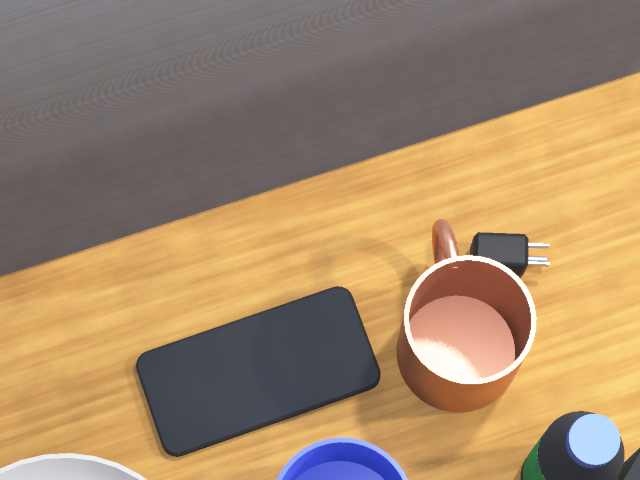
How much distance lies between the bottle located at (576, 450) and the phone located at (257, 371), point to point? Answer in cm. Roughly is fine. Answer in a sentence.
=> They're about 25 centimetres apart.
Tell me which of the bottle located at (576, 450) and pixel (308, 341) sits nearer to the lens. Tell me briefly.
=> The bottle located at (576, 450), it seems.
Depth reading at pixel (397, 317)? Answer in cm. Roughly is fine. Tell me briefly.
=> Approximately 124 centimetres.
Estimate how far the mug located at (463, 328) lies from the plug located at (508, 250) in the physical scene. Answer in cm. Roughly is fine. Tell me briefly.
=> Around 6 centimetres, point to point.
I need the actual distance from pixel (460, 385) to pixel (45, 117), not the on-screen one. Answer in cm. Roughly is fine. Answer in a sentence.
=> They're about 73 centimetres apart.
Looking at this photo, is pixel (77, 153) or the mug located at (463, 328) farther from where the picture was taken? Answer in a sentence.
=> Pixel (77, 153), it's more distant.
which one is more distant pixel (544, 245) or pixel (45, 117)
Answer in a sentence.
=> I'd go with pixel (45, 117).
